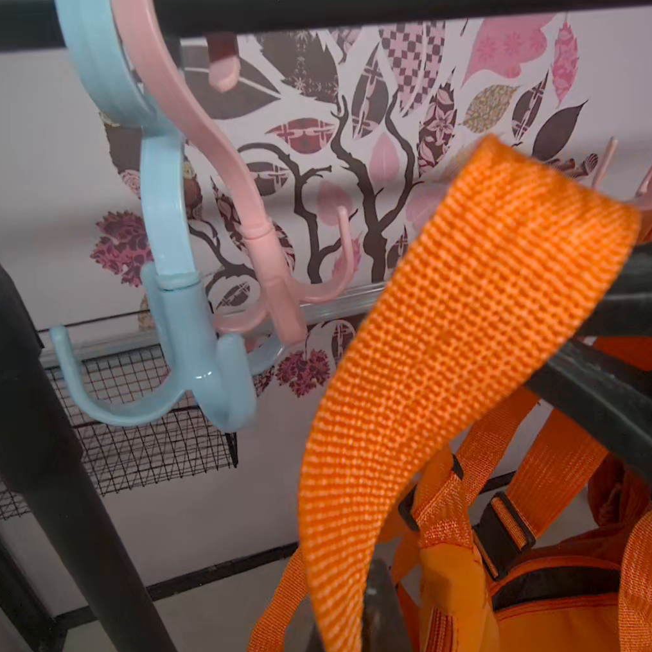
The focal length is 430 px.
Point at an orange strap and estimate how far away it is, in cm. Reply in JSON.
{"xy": [507, 272], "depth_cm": 6.2}
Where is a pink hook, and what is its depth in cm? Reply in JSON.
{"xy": [138, 29], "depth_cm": 10.1}
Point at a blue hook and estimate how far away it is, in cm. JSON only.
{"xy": [211, 363], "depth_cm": 15.4}
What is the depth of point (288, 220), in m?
0.55
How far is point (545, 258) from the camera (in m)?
0.06
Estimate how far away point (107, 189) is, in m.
0.48
